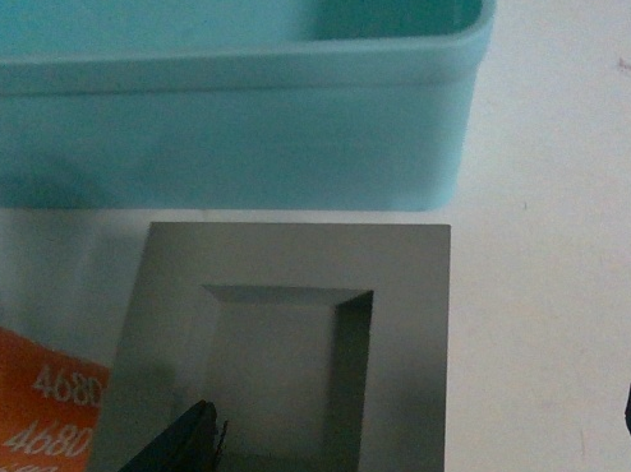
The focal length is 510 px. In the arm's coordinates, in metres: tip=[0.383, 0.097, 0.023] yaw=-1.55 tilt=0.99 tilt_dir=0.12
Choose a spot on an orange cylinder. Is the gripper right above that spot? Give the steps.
Orange cylinder: pixel (21, 407)
Where the gripper would land: (406, 430)
Gap right in the picture ≈ -0.113 m
Gap up in the picture ≈ 0.009 m
Picture right, in the arm's axes = (cos(yaw), sin(yaw)) = (cos(-1.55), sin(-1.55)) = (0.021, -1.000)
Picture up, in the arm's axes = (-sin(yaw), cos(yaw)) = (1.000, 0.021)
Move = gap right * picture right + gap up * picture up = -0.113 * (0.021, -1.000) + 0.009 * (1.000, 0.021) = (0.007, 0.113) m
Target = tip + move = (0.383, 0.097) + (0.007, 0.113) = (0.390, 0.210) m
Length of the move = sqrt(0.007^2 + 0.113^2) = 0.113 m
Lined up (within 0.02 m)? 0.113 >= 0.02, so no
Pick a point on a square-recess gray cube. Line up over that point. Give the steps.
Square-recess gray cube: pixel (285, 364)
Where the gripper would land: (406, 430)
Gap right in the picture ≈ -0.034 m
Gap up in the picture ≈ 0.020 m
Picture right, in the arm's axes = (cos(yaw), sin(yaw)) = (cos(-1.55), sin(-1.55)) = (0.021, -1.000)
Picture up, in the arm's axes = (-sin(yaw), cos(yaw)) = (1.000, 0.021)
Move = gap right * picture right + gap up * picture up = -0.034 * (0.021, -1.000) + 0.020 * (1.000, 0.021) = (0.019, 0.034) m
Target = tip + move = (0.383, 0.097) + (0.019, 0.034) = (0.402, 0.131) m
Length of the move = sqrt(0.019^2 + 0.034^2) = 0.039 m
Lined up to begin with (within 0.02 m)? 0.039 >= 0.02, so no
